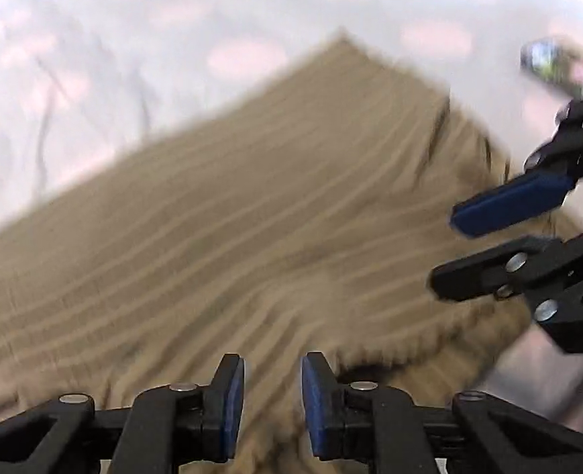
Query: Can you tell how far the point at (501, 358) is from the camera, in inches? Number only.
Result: 8.1
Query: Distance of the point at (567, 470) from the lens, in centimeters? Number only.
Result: 6.3
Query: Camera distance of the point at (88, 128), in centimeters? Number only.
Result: 35.3
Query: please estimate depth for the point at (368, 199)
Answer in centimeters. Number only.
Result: 25.0
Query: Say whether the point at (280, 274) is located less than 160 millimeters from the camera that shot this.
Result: Nope.
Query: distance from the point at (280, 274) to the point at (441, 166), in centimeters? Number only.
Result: 11.1
